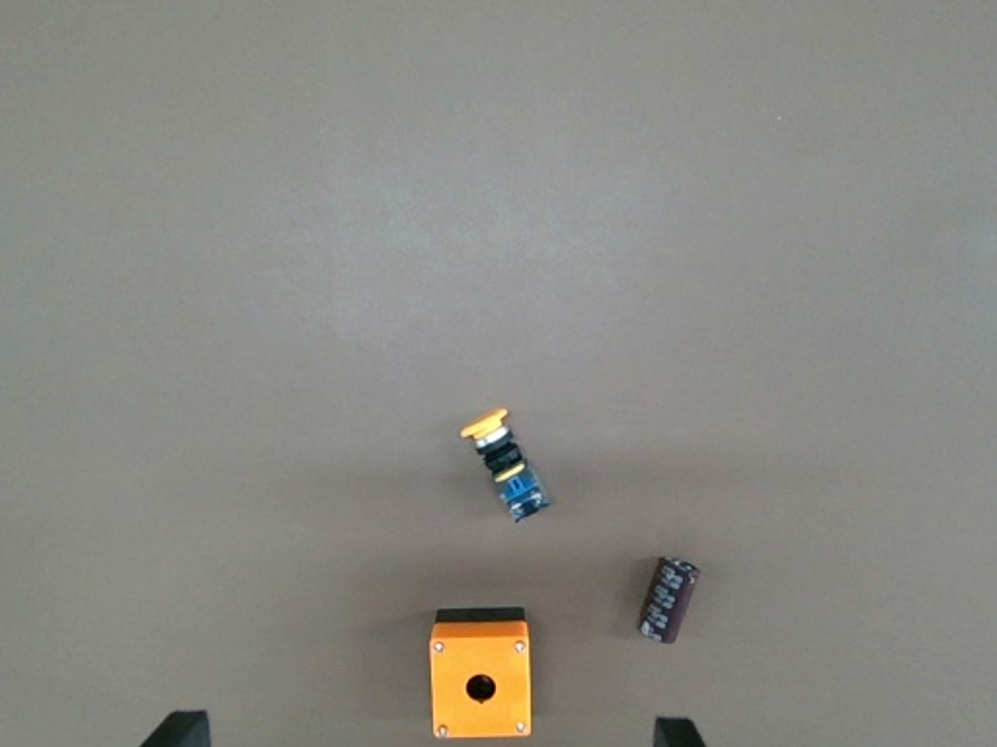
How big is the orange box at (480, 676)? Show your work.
Real size ≈ 9.5 cm
Endpoints: (478, 608), (482, 735)
Size in pixels = √((482 − 478)² + (735 − 608)²) = 127 px
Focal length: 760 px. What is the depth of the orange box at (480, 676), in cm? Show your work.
Depth = focal length × real size / size in pixels = 760 × 9.5 / 127 = 56.9 cm
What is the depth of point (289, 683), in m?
0.617
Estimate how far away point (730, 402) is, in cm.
57.9
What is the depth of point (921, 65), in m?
0.538
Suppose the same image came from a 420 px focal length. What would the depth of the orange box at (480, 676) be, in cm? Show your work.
Depth = focal length × real size / size in pixels = 420 × 9.5 / 127 = 31.4 cm
